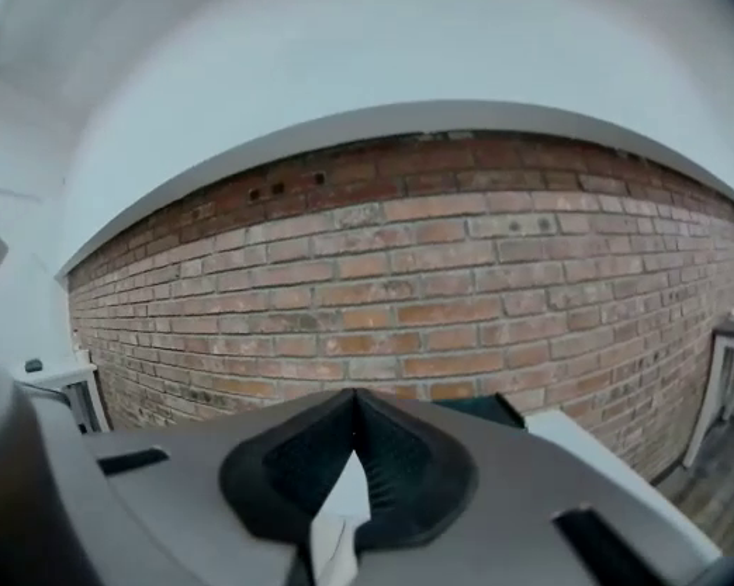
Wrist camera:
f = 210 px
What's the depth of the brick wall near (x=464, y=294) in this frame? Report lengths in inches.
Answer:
The camera is 17.7 inches from the brick wall near (x=464, y=294).
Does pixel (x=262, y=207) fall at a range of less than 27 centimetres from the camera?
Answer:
No.
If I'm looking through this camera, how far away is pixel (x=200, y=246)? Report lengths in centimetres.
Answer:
About 54.8 centimetres from the camera.
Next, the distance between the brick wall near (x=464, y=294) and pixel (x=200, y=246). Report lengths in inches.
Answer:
The distance is about 29.8 inches.
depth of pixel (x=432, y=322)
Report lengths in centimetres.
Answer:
Maybe 46.0 centimetres.
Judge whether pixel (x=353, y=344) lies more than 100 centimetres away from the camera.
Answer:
No.
